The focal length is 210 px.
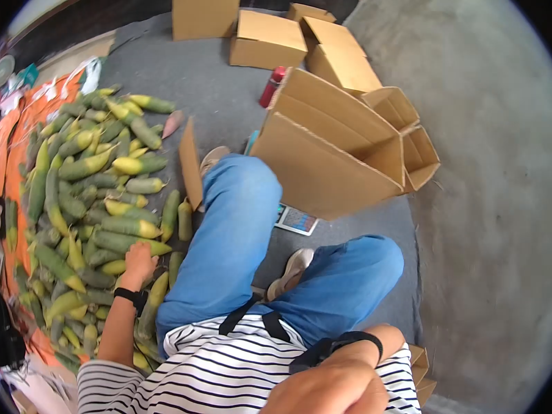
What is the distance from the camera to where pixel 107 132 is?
1.835ft

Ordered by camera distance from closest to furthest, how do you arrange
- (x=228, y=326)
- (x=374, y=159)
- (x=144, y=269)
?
(x=228, y=326) < (x=144, y=269) < (x=374, y=159)

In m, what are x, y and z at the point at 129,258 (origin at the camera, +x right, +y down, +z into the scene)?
(-0.345, 0.118, 0.401)

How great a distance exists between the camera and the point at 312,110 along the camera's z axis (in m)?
0.529

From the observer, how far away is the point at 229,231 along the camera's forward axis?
31.1 centimetres

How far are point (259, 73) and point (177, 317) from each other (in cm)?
103.1

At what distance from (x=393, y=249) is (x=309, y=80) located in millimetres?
426

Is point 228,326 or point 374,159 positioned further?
point 374,159

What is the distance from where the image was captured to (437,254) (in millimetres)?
800

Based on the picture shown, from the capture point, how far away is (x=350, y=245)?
415 millimetres

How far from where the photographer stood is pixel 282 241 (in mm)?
781

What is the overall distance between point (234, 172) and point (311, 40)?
3.375ft

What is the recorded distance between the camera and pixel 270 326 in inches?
13.23

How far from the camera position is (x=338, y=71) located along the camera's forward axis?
83.2 cm

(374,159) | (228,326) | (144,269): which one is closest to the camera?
(228,326)

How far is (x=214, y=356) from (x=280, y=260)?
1.834 ft

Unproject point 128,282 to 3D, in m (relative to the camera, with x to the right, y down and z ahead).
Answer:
(-0.308, 0.156, 0.346)

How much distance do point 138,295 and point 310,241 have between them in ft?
2.076

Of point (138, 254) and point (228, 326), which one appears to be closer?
point (228, 326)

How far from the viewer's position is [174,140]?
723 millimetres

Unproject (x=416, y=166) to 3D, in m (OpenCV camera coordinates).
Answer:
(0.629, -0.185, 0.788)

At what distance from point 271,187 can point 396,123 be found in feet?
2.691
